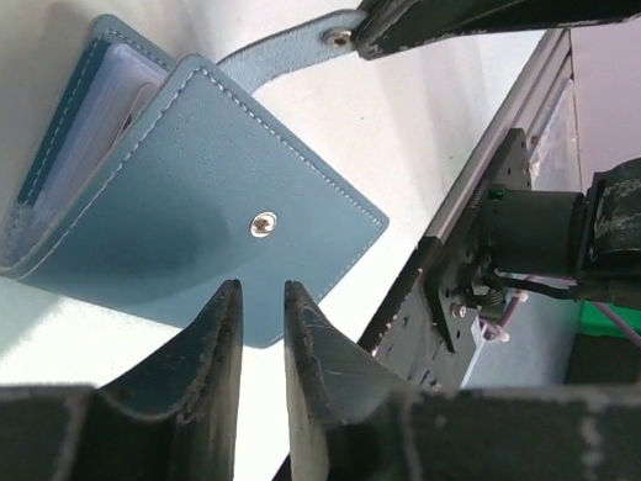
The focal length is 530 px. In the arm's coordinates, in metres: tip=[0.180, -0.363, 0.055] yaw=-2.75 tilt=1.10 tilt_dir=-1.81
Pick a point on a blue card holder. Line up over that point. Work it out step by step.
Blue card holder: at (208, 202)
Going straight down, the gripper lands at: (155, 274)
Gap right in the picture ≈ -0.013 m (as if seen from straight overhead; perspective puts the point's pixel right of the landing spot)
Gap up in the picture ≈ 0.025 m
Picture right, in the arm's axes = (cos(yaw), sin(yaw)) = (cos(-2.75), sin(-2.75)) = (-0.924, -0.382)
Picture up, in the arm's axes = (-sin(yaw), cos(yaw)) = (0.382, -0.924)
Move = gap right × picture right + gap up × picture up = -0.013 × (-0.924, -0.382) + 0.025 × (0.382, -0.924) = (0.022, -0.018) m
New position = tip + move = (0.180, -0.363) + (0.022, -0.018) = (0.202, -0.381) m
Distance to move = √(0.022² + (-0.018)²) = 0.028 m
Lined up before the move (within 0.02 m)? 0.028 ≥ 0.02, so no
